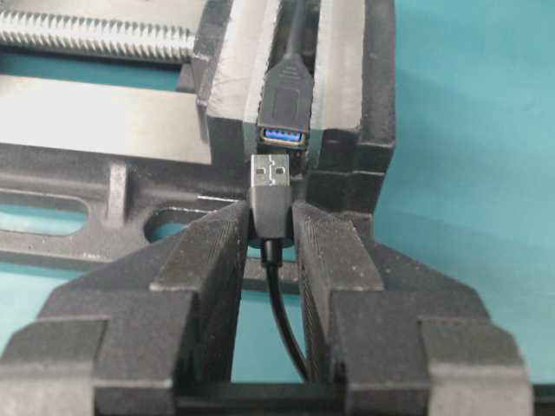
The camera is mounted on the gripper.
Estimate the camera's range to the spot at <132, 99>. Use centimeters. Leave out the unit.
20
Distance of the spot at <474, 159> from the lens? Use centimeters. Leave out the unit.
25
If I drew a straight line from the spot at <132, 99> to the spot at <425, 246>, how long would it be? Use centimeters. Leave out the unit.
12
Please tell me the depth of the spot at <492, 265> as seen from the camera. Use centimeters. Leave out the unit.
22
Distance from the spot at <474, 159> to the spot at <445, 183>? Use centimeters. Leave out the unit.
2
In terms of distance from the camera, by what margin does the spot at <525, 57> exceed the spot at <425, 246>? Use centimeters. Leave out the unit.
6
